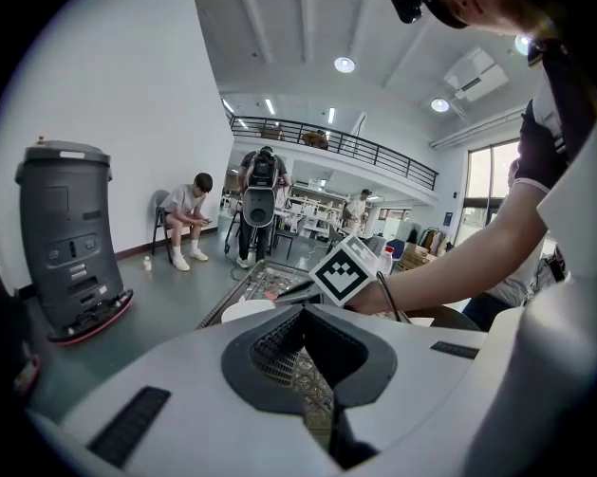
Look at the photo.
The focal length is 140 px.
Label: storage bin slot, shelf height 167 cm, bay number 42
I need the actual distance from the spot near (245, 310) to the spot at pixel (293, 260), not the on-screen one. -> 7.3 feet
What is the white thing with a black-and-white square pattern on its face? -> It is a block-shaped piece bearing a printed fiducial marker.
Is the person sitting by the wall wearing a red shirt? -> No, the shirt is white.
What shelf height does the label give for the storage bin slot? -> 167 cm
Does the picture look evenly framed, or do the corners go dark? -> The corners go dark.
